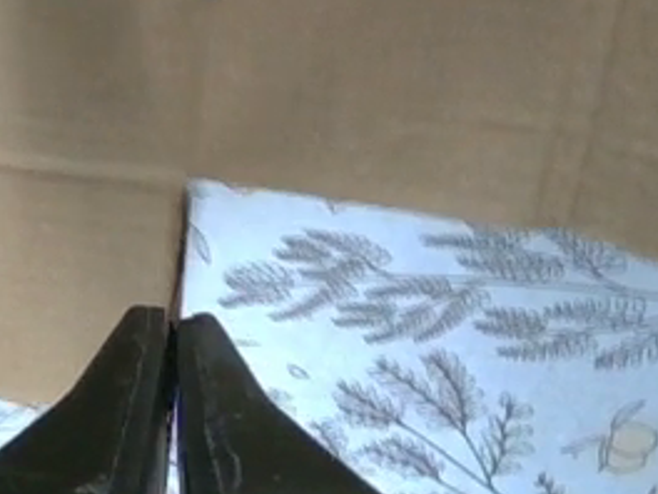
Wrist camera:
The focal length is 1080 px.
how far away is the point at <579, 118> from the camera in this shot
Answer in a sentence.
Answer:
The distance from the camera to the point at <579, 118> comes out to 17.1 centimetres.
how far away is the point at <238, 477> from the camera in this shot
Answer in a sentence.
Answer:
The distance from the camera to the point at <238, 477> comes out to 8.7 centimetres.
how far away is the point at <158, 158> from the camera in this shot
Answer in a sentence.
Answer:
The distance from the camera to the point at <158, 158> comes out to 17.9 centimetres.
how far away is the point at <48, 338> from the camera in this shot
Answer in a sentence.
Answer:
The distance from the camera to the point at <48, 338> comes out to 20.0 centimetres.
